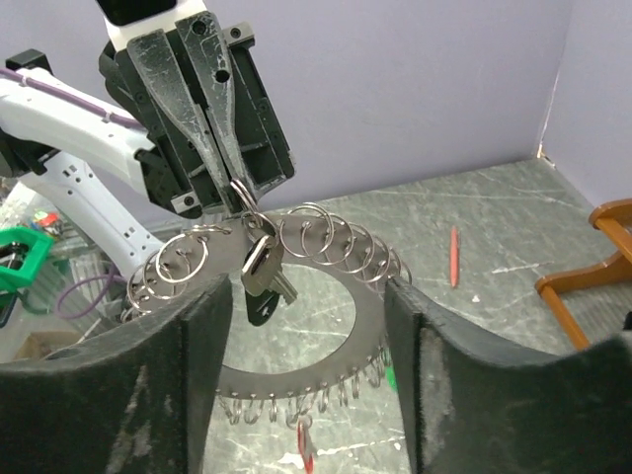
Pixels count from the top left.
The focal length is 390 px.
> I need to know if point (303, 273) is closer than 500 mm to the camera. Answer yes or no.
no
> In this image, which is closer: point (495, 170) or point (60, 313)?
point (60, 313)
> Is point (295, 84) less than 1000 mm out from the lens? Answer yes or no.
yes
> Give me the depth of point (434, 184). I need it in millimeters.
838
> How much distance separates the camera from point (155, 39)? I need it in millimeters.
203
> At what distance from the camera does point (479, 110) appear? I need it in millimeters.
794
